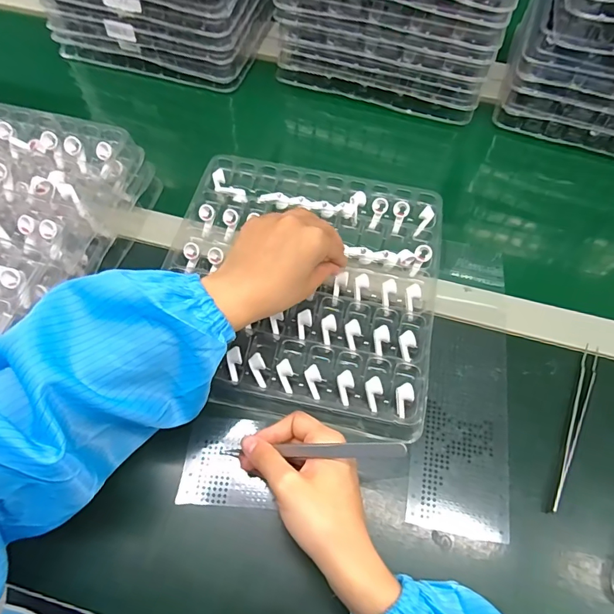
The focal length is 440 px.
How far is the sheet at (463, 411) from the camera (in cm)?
39.4
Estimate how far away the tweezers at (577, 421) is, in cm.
36.8
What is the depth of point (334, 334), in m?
0.402
